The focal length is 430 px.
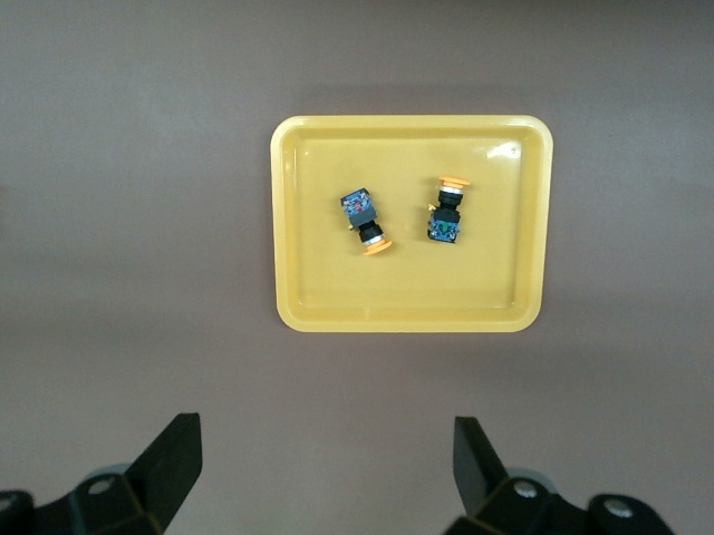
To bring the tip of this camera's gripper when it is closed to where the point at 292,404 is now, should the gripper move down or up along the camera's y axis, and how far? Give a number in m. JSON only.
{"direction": "down", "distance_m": 0.127}

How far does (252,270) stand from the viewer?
0.56 meters

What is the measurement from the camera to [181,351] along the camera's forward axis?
1.918 ft

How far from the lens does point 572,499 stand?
612 millimetres

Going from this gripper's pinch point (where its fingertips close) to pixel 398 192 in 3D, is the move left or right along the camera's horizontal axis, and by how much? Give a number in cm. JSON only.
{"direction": "right", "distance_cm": 6.0}

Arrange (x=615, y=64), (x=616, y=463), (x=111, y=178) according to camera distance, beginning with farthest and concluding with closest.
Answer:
1. (x=616, y=463)
2. (x=111, y=178)
3. (x=615, y=64)

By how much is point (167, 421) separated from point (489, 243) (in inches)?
19.85

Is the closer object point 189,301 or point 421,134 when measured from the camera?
point 421,134

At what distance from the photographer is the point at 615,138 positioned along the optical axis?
523 mm

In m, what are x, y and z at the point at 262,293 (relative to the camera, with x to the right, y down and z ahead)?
(-0.128, 0.032, 0.568)

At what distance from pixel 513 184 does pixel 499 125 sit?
0.253 ft

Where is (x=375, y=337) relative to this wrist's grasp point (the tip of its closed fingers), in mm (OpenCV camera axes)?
(31, 31, 412)

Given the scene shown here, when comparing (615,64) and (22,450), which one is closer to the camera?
(615,64)

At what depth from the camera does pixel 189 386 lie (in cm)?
59.4

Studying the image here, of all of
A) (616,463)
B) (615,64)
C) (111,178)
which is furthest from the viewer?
(616,463)

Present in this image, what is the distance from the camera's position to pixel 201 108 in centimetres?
52.7

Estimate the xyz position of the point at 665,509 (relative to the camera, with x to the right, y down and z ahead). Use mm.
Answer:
(436, 344, 612)

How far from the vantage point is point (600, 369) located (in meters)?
0.58

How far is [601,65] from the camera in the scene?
0.51 m

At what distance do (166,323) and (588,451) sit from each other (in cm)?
60.8

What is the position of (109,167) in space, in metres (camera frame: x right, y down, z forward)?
(-0.316, -0.129, 0.542)

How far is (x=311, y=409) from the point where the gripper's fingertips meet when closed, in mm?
457

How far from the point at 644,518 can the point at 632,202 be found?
0.54 m

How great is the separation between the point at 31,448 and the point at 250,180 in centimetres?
50.5

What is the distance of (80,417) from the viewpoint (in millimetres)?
605

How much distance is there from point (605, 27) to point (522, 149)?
165 mm

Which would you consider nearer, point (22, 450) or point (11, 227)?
point (11, 227)
